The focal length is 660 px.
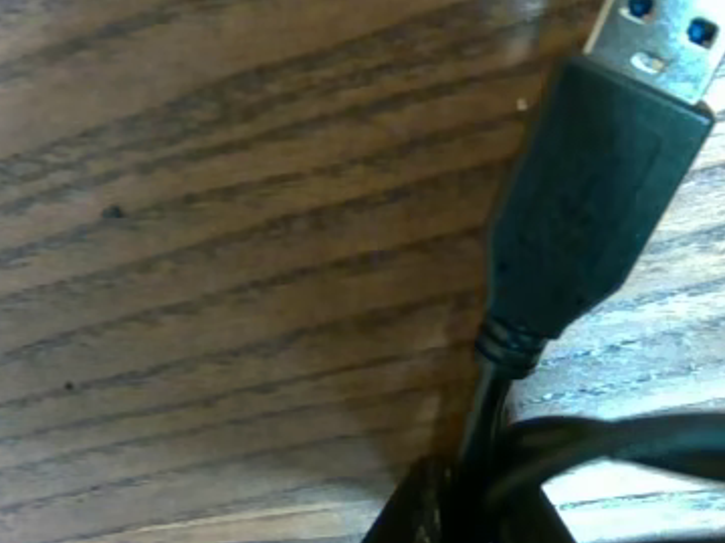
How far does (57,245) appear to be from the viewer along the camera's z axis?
0.089m

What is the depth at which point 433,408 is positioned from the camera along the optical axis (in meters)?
0.092

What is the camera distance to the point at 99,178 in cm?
8.5

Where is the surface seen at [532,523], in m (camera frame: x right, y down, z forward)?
(0.018, 0.027, 0.069)

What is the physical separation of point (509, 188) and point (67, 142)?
0.172ft

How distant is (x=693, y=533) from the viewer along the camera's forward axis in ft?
0.315

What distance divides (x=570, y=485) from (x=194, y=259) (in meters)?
0.061

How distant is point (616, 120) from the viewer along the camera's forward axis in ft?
0.209

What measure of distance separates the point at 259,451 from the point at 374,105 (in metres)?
0.051

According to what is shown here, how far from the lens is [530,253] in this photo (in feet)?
0.235

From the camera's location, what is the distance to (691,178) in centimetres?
7.6

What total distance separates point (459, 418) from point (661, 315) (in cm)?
3.1

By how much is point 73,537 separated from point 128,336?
0.036 metres

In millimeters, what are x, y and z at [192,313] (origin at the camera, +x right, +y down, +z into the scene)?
(-22, 5, 90)

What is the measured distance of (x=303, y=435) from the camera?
0.314 feet

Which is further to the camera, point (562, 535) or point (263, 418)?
point (263, 418)

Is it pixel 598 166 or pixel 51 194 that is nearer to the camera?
pixel 598 166

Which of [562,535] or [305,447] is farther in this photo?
[305,447]

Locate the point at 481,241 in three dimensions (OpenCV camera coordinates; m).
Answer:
(0.015, -0.004, 0.083)

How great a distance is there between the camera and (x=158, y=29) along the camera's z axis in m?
0.078
